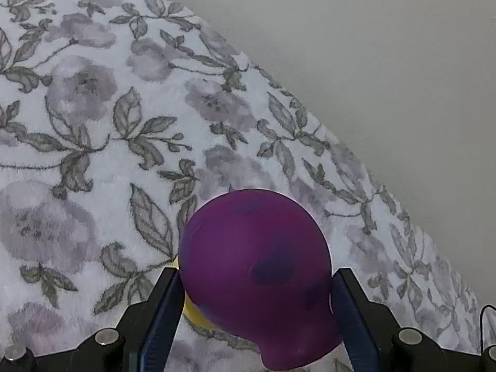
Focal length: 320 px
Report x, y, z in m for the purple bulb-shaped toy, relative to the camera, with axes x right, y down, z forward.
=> (0.000, 0.021, 0.095)
